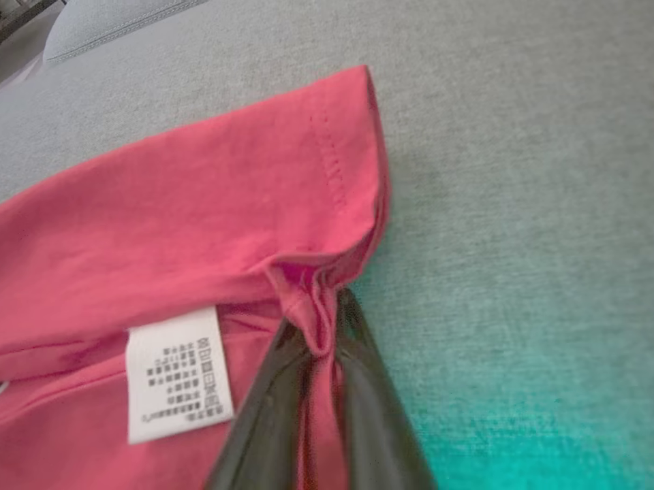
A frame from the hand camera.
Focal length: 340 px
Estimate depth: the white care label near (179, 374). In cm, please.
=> 8.6 centimeters.
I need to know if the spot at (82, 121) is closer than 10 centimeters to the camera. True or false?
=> False.
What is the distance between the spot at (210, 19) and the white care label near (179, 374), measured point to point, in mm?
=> 234 millimeters.
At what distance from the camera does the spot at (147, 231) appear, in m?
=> 0.113 meters.
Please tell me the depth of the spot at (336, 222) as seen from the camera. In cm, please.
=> 9.9 centimeters.
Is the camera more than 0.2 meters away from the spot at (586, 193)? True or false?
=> False.
